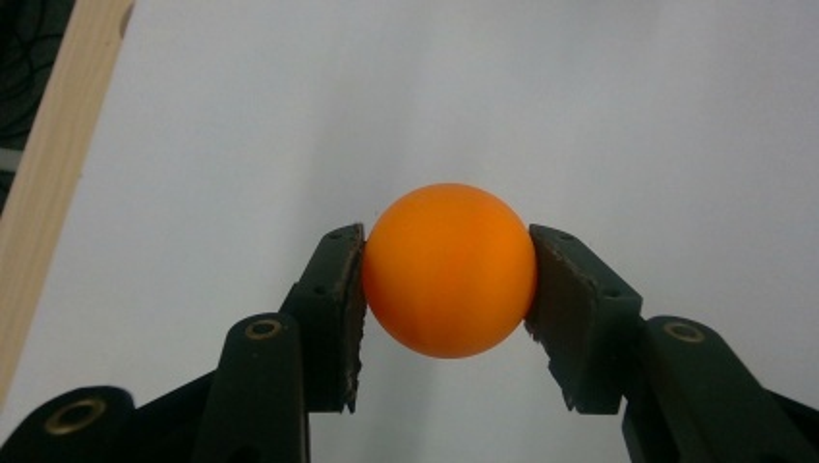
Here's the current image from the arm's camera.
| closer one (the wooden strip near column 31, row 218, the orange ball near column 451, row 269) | orange ball |
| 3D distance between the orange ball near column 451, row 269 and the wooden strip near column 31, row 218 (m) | 0.420 |
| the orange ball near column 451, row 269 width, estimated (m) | 0.033 |
